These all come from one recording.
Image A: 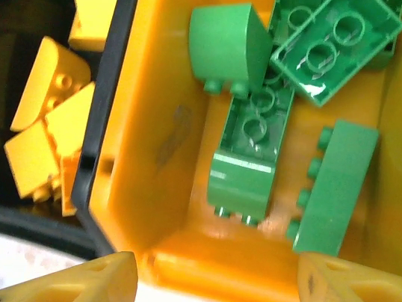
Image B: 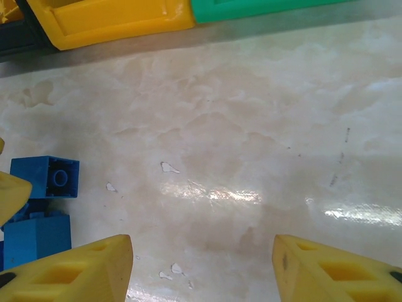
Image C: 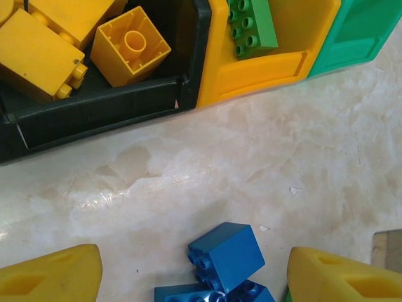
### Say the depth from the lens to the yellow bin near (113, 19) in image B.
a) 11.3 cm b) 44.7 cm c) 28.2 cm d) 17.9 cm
d

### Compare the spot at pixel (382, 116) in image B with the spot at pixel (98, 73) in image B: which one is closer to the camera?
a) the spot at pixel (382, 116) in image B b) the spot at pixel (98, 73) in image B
a

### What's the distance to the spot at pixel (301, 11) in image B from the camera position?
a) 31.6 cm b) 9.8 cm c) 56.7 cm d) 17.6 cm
d

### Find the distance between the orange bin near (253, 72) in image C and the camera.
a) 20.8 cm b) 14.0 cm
a

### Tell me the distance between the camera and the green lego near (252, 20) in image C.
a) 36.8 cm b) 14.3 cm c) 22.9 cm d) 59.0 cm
c

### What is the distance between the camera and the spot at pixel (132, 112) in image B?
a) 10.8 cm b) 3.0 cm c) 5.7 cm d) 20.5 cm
d

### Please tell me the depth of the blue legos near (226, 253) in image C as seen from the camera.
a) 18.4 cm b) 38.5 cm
a

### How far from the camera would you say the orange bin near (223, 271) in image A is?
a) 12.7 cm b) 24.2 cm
a

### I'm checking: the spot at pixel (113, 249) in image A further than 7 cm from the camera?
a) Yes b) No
a

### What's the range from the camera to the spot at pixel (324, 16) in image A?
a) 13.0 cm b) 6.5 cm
a

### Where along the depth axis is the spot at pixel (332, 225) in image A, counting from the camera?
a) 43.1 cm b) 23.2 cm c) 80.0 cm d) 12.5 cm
d

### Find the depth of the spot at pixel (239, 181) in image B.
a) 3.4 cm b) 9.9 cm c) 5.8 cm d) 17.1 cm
d

